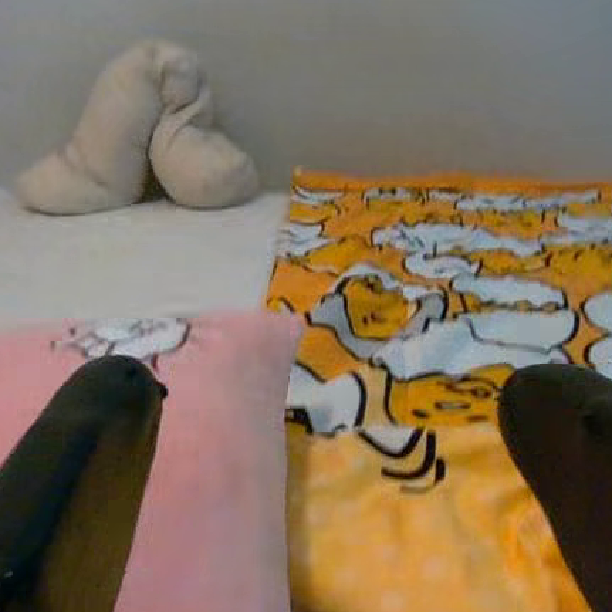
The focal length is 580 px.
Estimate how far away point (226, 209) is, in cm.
112.0
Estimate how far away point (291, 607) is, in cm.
29.8
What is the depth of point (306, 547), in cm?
30.6
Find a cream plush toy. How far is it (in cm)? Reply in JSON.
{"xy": [149, 112], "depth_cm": 109.8}
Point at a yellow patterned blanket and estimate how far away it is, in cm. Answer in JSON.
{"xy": [433, 287], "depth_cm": 70.3}
